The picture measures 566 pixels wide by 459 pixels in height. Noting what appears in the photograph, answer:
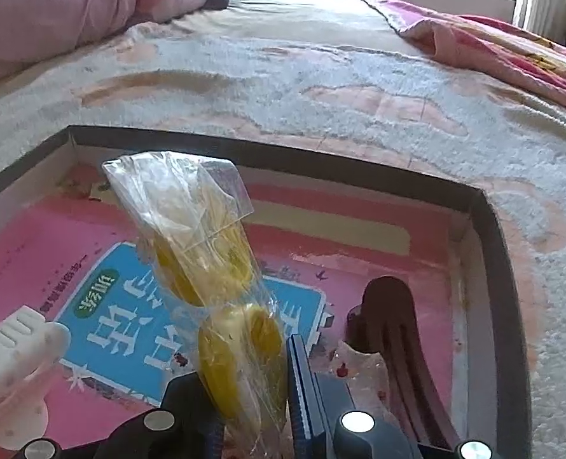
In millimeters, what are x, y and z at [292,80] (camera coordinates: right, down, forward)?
(13, -178, 442)

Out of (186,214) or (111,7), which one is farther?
(111,7)

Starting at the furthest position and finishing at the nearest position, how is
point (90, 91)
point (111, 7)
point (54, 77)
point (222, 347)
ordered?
1. point (111, 7)
2. point (54, 77)
3. point (90, 91)
4. point (222, 347)

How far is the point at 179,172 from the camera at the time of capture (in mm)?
106

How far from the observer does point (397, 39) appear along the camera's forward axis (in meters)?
0.681

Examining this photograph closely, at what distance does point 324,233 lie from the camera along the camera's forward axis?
0.740 ft

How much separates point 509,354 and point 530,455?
4.7cm

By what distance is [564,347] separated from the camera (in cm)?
16.7

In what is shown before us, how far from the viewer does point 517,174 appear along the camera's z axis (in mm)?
311

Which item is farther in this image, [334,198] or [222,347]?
[334,198]

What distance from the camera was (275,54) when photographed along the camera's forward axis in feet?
1.743

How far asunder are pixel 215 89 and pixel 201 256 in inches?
14.18

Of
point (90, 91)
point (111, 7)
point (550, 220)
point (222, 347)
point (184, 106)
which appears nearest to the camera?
point (222, 347)

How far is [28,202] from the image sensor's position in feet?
0.773

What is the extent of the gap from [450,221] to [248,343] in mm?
171

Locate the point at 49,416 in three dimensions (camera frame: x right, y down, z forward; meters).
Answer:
(-0.095, 0.076, 0.125)

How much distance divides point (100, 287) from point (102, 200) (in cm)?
8.8

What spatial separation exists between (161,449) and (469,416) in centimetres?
12.8

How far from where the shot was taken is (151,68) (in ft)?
1.600

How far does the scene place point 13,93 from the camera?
446 millimetres

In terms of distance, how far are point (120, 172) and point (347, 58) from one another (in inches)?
19.93

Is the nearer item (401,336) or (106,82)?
(401,336)

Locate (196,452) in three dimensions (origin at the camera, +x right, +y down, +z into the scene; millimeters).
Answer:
(-17, 45, 68)
